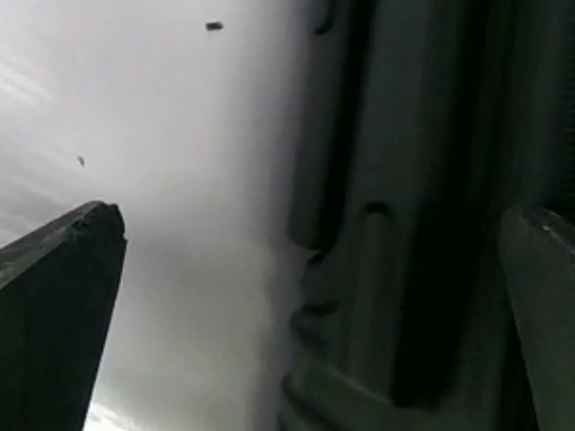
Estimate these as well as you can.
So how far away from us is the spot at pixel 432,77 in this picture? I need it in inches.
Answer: It's about 6.3 inches away.
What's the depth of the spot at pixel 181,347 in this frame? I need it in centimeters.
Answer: It's 22.6 centimeters away.
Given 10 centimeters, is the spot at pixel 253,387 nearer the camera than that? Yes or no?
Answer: No
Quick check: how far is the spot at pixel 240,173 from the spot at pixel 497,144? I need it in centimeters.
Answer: The distance is about 9.2 centimeters.
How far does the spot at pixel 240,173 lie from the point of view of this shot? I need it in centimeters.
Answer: Maybe 22.6 centimeters.
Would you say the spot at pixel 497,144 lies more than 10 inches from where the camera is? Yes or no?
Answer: No
